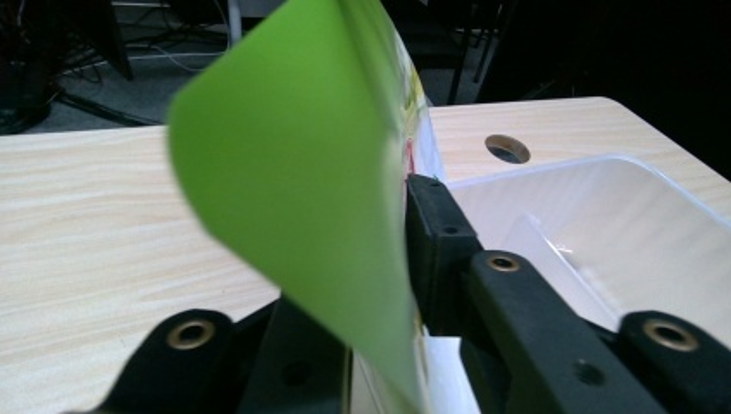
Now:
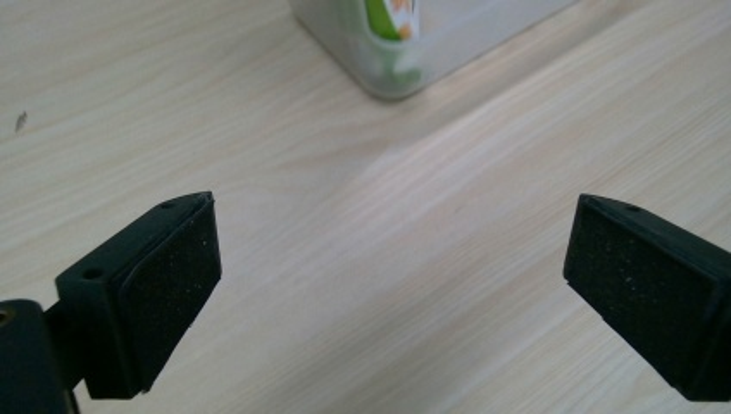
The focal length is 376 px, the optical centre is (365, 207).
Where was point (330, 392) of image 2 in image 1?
out of view
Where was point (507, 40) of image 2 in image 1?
out of view
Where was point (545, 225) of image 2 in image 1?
out of view
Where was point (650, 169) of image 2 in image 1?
out of view
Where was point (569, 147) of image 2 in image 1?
out of view
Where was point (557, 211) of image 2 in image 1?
out of view
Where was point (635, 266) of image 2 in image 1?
on the gripper
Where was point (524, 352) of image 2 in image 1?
out of view
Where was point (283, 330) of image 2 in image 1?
out of view
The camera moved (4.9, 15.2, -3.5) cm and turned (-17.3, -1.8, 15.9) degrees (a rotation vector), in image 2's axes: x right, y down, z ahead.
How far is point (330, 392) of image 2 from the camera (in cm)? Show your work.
In image 1: out of view, so can't triangulate
Depth ≈ 16.7 cm
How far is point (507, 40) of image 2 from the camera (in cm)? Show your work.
In image 1: out of view, so can't triangulate
Depth ≈ 26.3 cm
